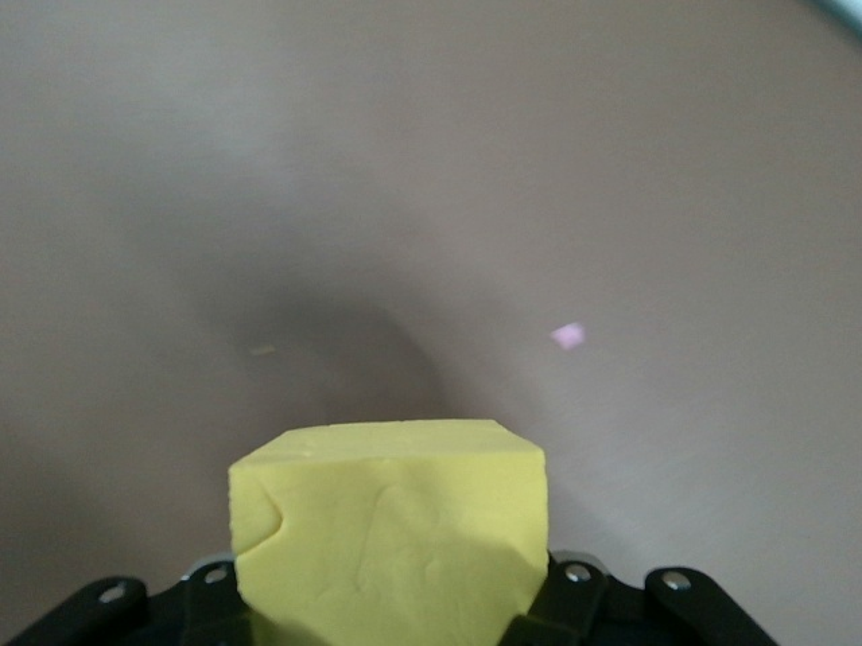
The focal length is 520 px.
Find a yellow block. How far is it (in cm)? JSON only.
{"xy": [393, 532], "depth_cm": 10.1}
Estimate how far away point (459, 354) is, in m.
0.230
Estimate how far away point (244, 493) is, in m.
0.100
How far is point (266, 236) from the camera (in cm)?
23.8
